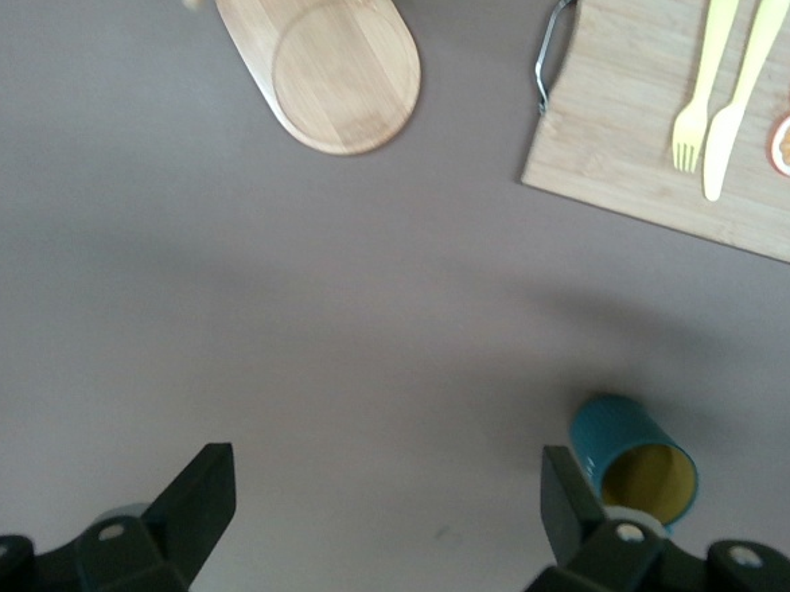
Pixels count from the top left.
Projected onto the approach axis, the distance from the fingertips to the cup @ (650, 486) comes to 286 mm.
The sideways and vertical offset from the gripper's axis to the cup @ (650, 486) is 215 mm to the right and 150 mm down.
